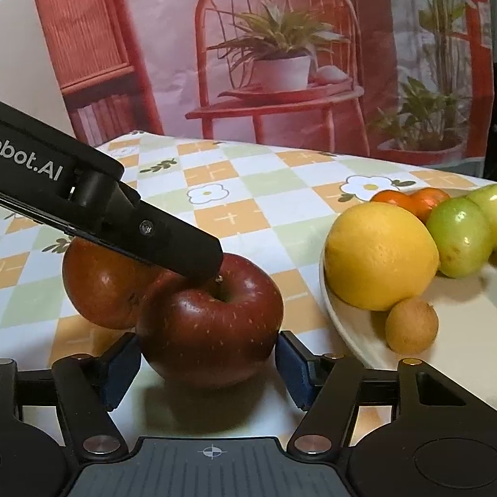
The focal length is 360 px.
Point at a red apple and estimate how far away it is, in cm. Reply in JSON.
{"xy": [206, 336], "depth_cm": 11.8}
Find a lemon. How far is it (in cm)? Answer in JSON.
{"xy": [380, 254], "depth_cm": 15.3}
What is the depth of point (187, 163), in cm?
43.1
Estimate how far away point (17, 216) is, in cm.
40.9
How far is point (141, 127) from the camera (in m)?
0.816
